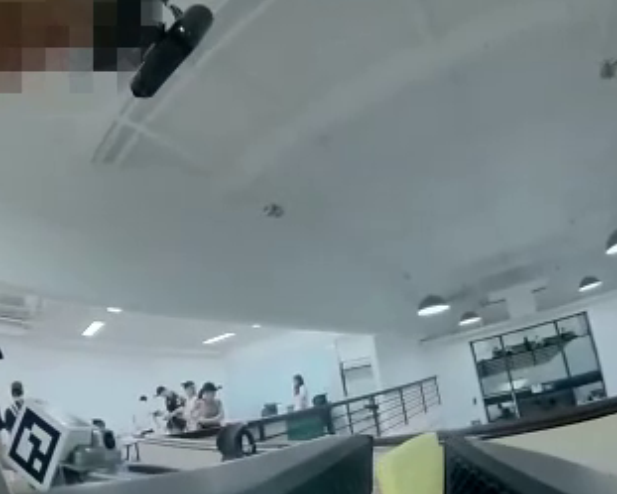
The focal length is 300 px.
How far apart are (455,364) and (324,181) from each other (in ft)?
18.64

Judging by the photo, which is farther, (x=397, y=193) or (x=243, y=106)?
(x=397, y=193)

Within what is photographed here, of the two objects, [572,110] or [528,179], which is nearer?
[572,110]

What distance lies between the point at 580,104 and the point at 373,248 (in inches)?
134.30

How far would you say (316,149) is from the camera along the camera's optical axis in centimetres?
310.7

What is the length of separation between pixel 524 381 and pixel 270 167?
23.175 feet

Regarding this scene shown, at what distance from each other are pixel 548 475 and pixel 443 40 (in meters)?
2.82

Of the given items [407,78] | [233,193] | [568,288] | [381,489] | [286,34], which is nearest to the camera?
[381,489]

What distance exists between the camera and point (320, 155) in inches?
125.00

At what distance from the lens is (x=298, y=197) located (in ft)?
12.11

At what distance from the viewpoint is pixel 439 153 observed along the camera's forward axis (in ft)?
10.17

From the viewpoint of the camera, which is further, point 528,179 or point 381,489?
point 528,179

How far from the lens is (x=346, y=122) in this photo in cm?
283.0

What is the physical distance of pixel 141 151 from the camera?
2.81m

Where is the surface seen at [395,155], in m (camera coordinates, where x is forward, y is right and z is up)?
(3.163, 0.906, 1.020)

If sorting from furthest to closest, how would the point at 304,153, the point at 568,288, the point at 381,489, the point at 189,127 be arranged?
the point at 568,288 > the point at 304,153 > the point at 189,127 > the point at 381,489

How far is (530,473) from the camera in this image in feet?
0.17

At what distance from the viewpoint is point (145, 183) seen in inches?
119.18

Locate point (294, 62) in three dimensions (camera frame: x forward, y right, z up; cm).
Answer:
(232.7, -17.6, 146.6)

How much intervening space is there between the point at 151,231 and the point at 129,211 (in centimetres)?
28.4

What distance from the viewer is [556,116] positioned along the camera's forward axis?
240.7 cm

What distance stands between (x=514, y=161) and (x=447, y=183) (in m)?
0.90

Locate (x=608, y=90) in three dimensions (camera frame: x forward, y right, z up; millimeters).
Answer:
(1966, 2882, 1829)
